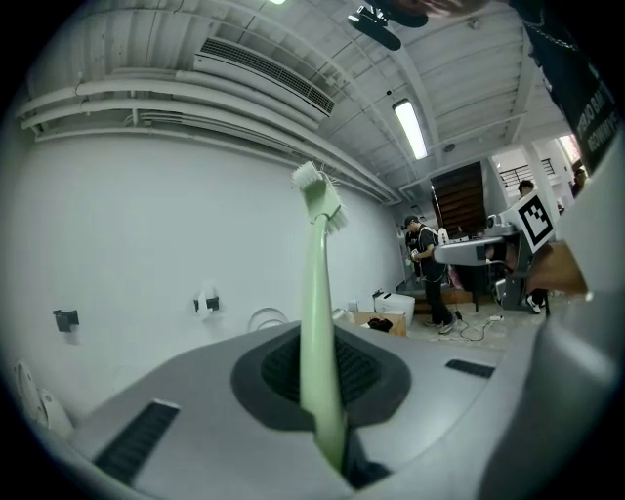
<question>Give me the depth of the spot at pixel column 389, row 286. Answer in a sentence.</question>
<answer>Judging by eye, the spot at pixel column 389, row 286 is 2.87 m from the camera.</answer>
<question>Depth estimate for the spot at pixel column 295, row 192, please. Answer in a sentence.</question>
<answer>The range from the camera to the spot at pixel column 295, row 192 is 1.68 m.</answer>
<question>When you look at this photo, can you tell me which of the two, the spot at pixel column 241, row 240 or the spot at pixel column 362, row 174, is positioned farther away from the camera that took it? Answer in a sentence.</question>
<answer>Of the spot at pixel column 241, row 240 and the spot at pixel column 362, row 174, the one sitting further away is the spot at pixel column 362, row 174.</answer>
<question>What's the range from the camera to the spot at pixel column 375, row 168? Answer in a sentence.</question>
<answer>The range from the camera to the spot at pixel column 375, row 168 is 2.58 m.</answer>
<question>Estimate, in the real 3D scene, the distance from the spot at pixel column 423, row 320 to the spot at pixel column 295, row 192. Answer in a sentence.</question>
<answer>Going straight from the spot at pixel column 423, row 320 to the spot at pixel column 295, row 192 covers 2.77 m.</answer>
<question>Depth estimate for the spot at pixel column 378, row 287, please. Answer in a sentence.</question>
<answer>The depth of the spot at pixel column 378, row 287 is 2.53 m.</answer>
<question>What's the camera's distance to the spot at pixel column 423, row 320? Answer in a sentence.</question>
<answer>The camera is separated from the spot at pixel column 423, row 320 by 1.96 m.</answer>
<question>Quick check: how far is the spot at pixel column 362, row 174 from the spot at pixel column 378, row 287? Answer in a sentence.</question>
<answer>The segment joining the spot at pixel column 362, row 174 and the spot at pixel column 378, row 287 has a length of 2.00 m.</answer>
